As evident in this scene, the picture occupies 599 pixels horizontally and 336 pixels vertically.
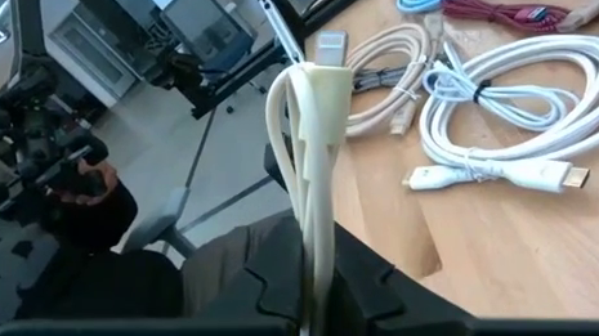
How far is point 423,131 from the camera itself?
344mm

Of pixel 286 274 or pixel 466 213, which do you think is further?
pixel 466 213

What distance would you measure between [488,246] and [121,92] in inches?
210.85

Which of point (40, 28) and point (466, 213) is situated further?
point (40, 28)

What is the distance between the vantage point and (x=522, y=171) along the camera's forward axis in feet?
0.862

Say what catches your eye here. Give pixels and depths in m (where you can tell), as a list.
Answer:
- cream USB cable [313,147]
- dark hoodie [3,300]: 0.543 m

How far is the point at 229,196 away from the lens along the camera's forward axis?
2.582 meters

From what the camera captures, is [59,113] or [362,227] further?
[59,113]

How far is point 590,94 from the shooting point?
274mm

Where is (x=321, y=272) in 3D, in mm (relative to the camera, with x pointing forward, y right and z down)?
(82, 4, 20)

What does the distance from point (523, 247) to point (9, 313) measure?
0.621 metres

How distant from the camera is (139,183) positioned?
3893 mm

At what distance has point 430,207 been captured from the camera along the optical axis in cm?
31.5

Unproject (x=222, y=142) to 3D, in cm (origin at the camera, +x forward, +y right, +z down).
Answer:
(334.3, -63.6, -20.9)

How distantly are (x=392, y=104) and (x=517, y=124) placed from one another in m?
0.119

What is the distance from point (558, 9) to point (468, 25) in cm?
10.1

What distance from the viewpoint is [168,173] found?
3624 millimetres

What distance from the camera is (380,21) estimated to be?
0.618m
